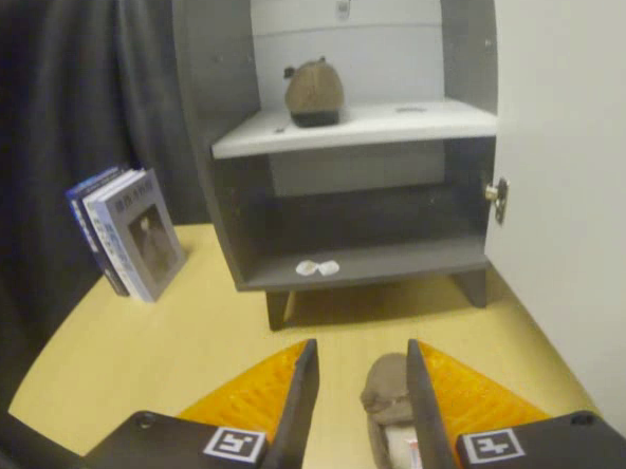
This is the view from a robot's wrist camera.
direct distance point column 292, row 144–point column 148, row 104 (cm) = 70
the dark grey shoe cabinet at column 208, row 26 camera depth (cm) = 33
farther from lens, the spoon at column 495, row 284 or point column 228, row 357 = No spoon in view.
